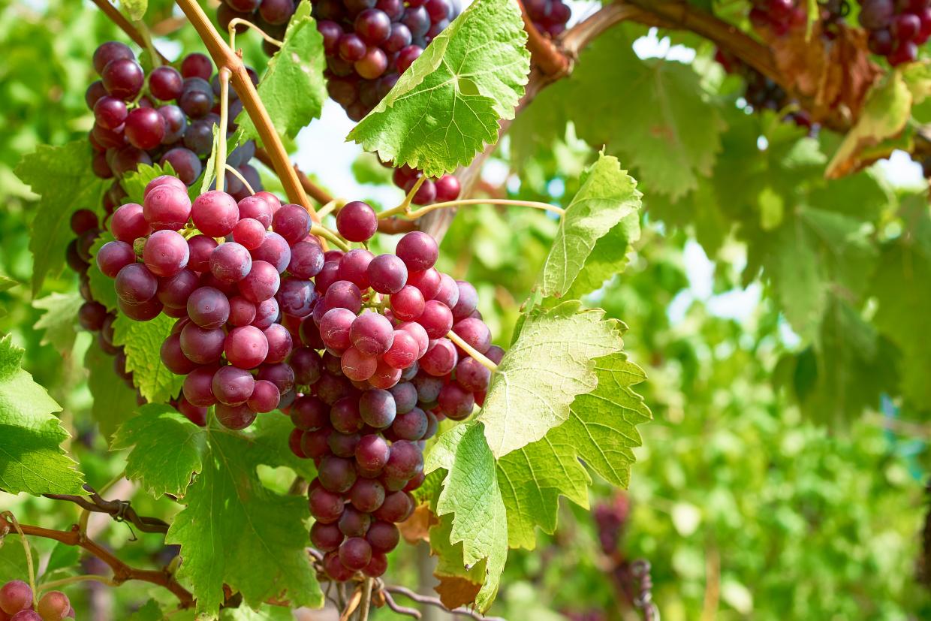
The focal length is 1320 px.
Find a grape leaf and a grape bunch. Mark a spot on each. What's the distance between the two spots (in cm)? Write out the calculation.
Grape leaf: at (575, 447), depth ~ 59.5 cm
Grape bunch: at (380, 387), depth ~ 54.5 cm
Gap across the image ~ 9.0 cm
Depth gap = 59.5 - 54.5 = 5.0 cm
Total distance = sqrt(gap across the image**2 + depth gap**2) = sqrt(9.0**2 + 5.0**2) = 10.3 cm
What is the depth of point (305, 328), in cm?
56.3
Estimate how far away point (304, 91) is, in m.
0.644
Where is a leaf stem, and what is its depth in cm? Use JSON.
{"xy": [224, 124], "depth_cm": 55.1}
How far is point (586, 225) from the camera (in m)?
0.600
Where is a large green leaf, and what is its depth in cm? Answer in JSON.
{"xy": [58, 201], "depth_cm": 71.3}
